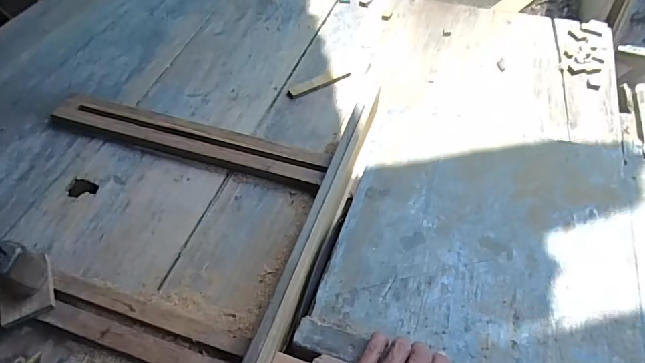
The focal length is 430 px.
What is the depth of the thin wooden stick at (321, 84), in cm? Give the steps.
Edge pixels: (287, 96), (348, 72)
Real size ~ 11.2 cm
Size in pixels = sqrt((348 - 287)**2 + (96 - 72)**2) = 66 px
Distance from the camera = focal length * real size / size in pixels = 430 * 11.2 / 66 = 73.0 cm
